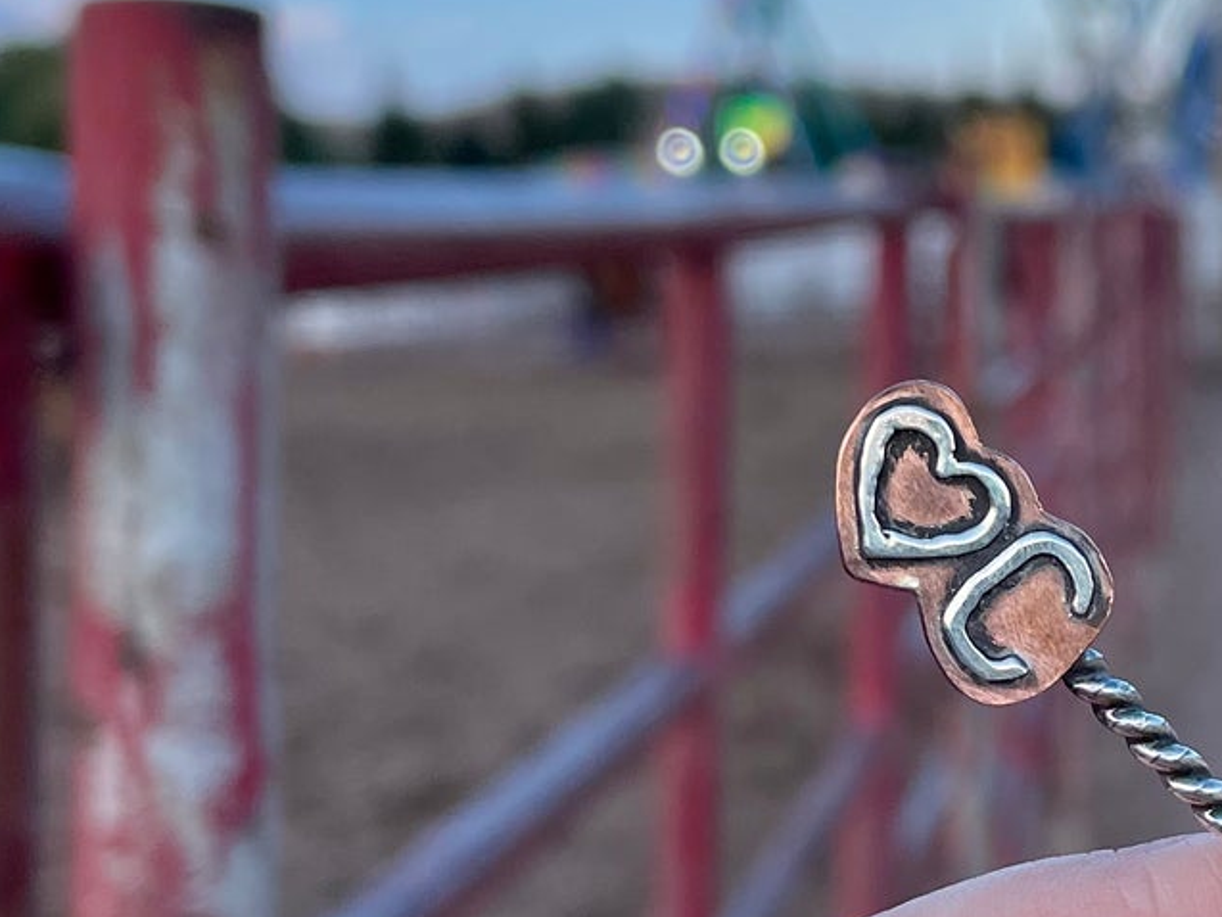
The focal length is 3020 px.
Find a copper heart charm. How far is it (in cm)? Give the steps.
Position in the image: (965, 545)
Edge pixels: (866, 405), (1065, 674)
Size in the image = sqrt((1065 - 866)^2 + (674 - 405)^2) = 335 px
Physical size ≈ 1.9 cm
Distance from the camera = focal length * physical size / size in the image = 3020 * 1.9 / 335 = 17.1 cm
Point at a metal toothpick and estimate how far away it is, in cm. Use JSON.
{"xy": [1050, 637], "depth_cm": 17.0}
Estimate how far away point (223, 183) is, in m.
0.210
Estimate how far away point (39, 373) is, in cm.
21.0
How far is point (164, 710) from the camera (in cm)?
21.6
